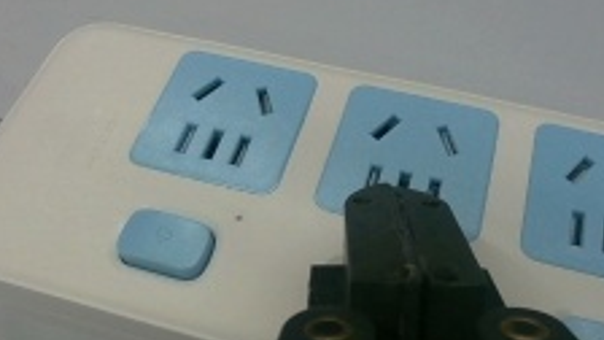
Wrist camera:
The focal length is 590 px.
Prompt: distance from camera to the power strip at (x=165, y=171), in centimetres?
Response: It's 12.5 cm away.

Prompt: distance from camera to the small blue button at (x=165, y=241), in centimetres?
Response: It's 11.5 cm away.

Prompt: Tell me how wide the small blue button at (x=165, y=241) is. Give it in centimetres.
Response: Looks like 1.2 cm.

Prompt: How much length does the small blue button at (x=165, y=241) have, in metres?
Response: It measures roughly 0.018 m.

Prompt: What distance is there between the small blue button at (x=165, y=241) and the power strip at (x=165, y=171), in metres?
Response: About 0.018 m.

